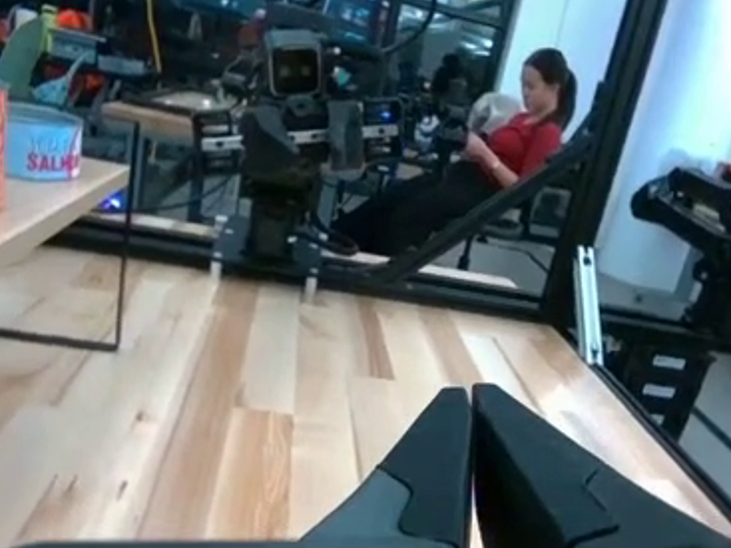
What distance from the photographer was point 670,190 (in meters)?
0.818

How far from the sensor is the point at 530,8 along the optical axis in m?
3.237

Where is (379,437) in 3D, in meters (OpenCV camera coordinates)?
(0.011, 0.119, 0.466)

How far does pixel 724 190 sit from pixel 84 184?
2.343 ft

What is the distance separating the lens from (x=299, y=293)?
723mm

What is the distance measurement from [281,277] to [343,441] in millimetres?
327

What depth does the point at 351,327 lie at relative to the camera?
2.149 feet

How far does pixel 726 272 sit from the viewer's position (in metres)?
0.782

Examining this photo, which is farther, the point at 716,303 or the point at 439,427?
the point at 716,303

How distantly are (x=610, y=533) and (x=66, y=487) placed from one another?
366mm

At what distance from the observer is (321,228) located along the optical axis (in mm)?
771

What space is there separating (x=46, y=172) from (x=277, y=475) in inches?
8.92

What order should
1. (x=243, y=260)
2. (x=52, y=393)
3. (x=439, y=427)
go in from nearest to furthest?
(x=439, y=427)
(x=52, y=393)
(x=243, y=260)

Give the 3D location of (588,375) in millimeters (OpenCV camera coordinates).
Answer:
(234, 107, 658)

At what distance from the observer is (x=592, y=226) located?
785mm

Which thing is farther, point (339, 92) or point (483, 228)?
point (483, 228)

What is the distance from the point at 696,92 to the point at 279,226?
330.7 centimetres

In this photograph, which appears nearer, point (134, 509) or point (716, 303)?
point (134, 509)

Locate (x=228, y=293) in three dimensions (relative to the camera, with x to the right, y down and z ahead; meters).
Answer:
(-0.141, 0.021, 0.681)

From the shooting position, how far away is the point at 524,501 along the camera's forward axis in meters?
0.070

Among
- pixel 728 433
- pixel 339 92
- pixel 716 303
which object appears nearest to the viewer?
pixel 339 92

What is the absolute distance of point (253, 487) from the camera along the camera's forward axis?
0.386 meters

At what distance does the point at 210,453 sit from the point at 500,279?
56.7 cm
